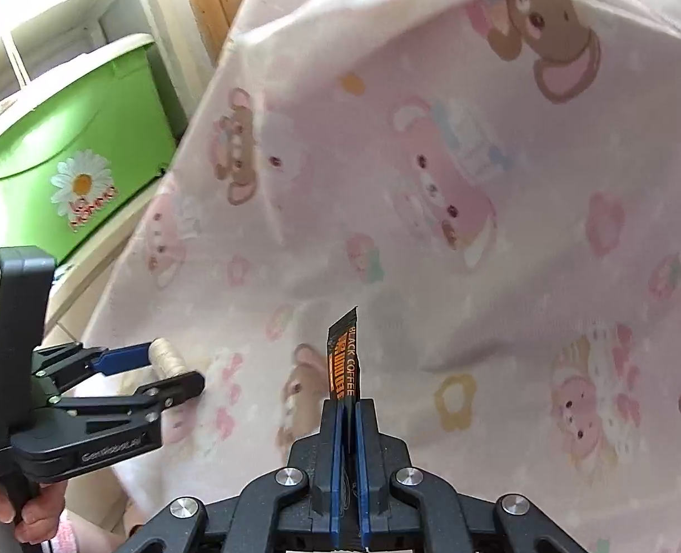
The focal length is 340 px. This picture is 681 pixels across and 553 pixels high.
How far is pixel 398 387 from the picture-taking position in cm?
19.1

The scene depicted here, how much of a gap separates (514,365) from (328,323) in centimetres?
12.9

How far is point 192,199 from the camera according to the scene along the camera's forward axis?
11.27 inches

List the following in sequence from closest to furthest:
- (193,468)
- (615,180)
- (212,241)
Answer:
(615,180) < (193,468) < (212,241)

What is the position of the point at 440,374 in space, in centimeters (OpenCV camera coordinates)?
(6.0, 5.7, 19.1)

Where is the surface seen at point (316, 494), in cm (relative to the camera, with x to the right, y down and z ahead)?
(-0.6, 4.9, 6.6)

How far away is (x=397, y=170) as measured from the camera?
0.561 feet

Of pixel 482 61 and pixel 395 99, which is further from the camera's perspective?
pixel 395 99

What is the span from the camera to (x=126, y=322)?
27.0 cm

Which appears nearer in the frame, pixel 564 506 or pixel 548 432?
pixel 564 506

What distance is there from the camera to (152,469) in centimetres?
17.8

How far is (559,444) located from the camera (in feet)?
0.457

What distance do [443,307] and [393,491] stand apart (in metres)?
0.139

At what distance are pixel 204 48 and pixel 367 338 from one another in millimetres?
676

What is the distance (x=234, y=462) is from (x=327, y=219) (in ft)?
0.541

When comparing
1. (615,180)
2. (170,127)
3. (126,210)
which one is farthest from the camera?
(170,127)

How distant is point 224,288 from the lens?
0.939 ft

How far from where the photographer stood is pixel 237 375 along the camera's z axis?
0.224 m

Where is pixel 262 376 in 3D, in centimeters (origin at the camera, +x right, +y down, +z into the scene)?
(-5.3, 6.6, 21.9)

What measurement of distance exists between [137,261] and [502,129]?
0.282 meters

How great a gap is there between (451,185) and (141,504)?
267 mm

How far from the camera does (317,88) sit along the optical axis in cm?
14.9
